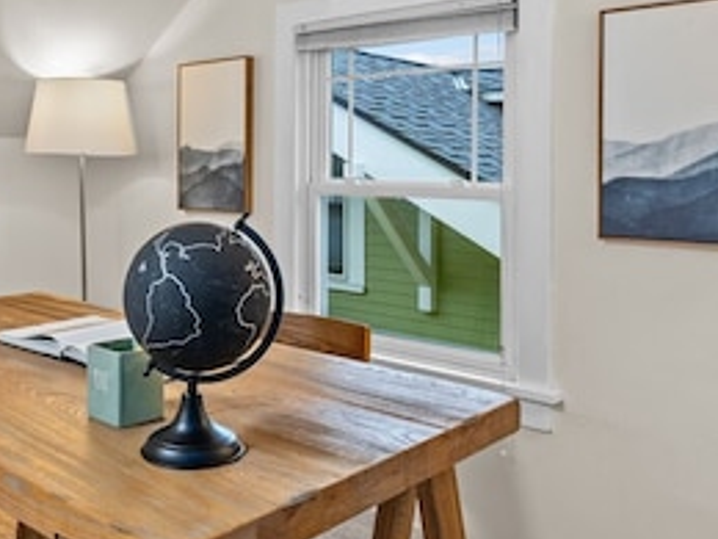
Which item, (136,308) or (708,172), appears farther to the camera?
(708,172)

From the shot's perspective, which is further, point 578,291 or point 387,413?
point 578,291

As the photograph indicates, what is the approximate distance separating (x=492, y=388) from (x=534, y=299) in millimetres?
312

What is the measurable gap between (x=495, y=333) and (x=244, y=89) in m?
1.29

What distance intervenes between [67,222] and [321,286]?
4.67ft

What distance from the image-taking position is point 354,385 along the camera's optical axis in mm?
1572

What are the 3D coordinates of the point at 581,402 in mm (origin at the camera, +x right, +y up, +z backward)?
(600, -353, -2465)

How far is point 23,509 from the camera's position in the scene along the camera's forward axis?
107 centimetres

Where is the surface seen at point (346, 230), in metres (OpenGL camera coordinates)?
(-0.06, 0.16, -3.10)

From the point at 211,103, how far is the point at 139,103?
521mm

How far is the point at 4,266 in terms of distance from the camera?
349cm

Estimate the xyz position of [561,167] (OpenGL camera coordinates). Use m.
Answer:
(0.56, 0.31, -2.42)

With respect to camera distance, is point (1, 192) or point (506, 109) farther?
point (1, 192)

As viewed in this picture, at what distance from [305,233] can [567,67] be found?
1150mm

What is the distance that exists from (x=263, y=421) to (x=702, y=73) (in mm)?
1486

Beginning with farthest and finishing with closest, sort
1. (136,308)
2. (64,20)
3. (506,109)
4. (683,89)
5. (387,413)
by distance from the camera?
(64,20) → (506,109) → (683,89) → (387,413) → (136,308)

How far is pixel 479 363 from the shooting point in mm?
2746

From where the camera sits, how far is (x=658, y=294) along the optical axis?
2.30 metres

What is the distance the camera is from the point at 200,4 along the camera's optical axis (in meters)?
3.20

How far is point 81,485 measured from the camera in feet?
3.44

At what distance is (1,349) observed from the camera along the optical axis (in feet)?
5.54

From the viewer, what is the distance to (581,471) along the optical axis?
249cm

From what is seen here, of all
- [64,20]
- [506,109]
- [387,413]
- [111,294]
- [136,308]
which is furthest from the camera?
[111,294]
